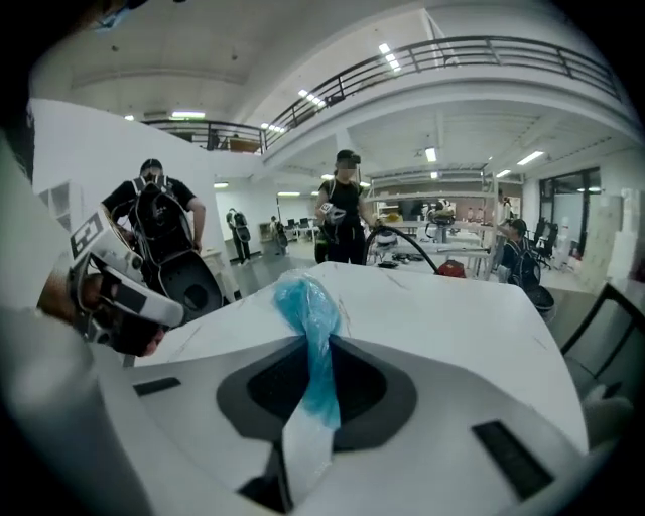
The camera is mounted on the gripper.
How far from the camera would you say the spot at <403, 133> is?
2.26m.

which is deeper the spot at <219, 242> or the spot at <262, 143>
The spot at <262, 143>.

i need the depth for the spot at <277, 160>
3.13m.

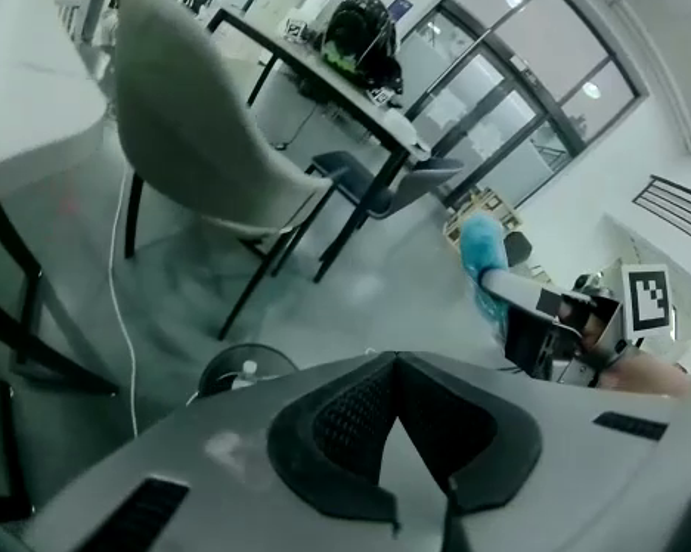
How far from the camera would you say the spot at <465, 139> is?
2.87m.

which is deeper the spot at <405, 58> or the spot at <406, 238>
The spot at <405, 58>.

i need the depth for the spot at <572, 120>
1.92m.

